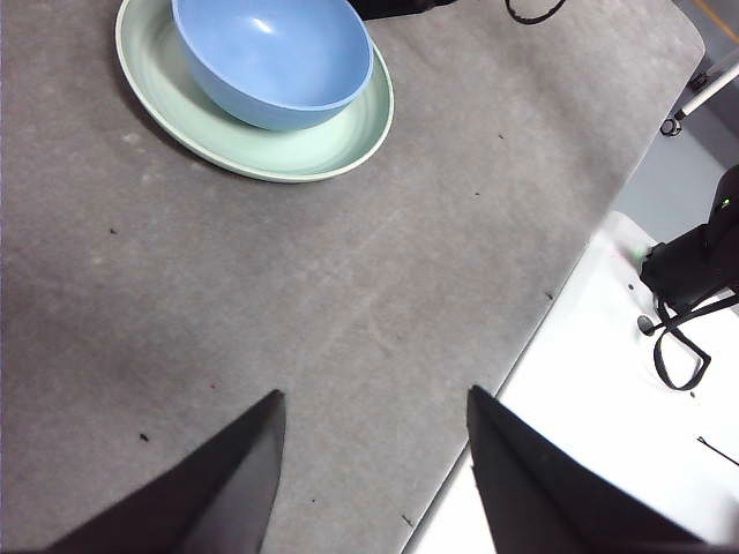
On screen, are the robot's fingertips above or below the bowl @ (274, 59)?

below

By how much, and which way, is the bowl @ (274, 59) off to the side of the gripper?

left by 0.083 m

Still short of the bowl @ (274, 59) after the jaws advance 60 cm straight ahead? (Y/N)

N

